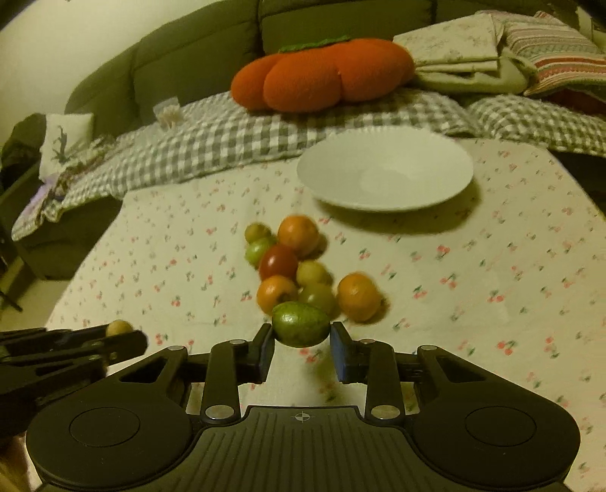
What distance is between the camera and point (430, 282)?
0.221 meters

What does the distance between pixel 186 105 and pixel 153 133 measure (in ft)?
0.579

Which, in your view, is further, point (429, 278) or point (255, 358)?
point (429, 278)

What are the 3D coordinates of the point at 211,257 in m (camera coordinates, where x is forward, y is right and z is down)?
(0.313, -0.106, -0.006)

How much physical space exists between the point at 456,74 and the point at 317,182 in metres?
0.450

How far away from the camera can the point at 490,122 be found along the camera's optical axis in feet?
1.253

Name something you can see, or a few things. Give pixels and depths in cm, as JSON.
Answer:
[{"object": "empty white plate", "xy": [386, 170], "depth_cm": 34.9}, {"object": "green fruit", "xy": [300, 324], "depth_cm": 13.5}]

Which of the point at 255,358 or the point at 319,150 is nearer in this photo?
the point at 255,358

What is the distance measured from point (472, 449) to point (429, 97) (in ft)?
1.836

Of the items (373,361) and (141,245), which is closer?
(373,361)

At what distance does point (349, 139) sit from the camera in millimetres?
375

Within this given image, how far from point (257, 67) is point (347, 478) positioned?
0.543 metres

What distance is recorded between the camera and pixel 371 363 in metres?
0.084

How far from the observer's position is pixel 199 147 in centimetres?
46.1

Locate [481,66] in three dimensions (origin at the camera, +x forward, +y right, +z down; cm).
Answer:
(38.2, 35.7, -39.6)

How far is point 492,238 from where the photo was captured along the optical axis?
0.776 ft

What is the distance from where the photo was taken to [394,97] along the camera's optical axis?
0.428 metres

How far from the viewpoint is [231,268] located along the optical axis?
0.288 metres
